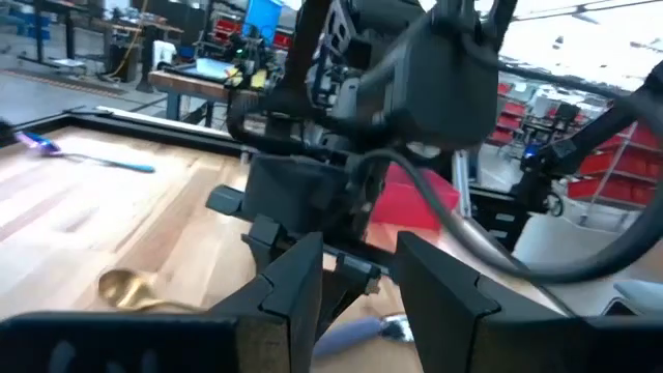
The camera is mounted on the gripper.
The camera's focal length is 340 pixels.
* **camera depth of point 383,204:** 0.504m
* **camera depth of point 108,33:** 4.917m
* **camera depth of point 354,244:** 0.218m
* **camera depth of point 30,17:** 4.790m
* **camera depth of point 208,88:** 1.591m
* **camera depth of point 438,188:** 0.568m
